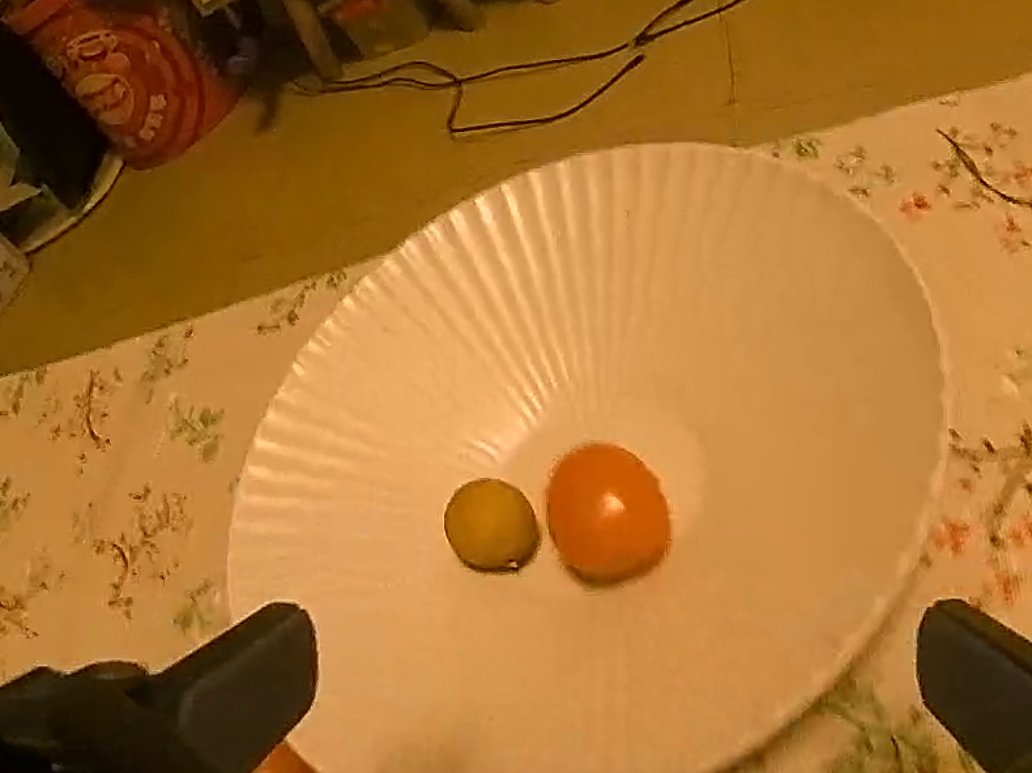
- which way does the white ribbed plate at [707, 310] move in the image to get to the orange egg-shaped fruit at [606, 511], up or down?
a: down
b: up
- a
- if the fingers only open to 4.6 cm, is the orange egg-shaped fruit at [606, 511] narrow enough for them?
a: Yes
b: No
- a
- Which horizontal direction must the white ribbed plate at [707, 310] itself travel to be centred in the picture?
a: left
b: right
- a
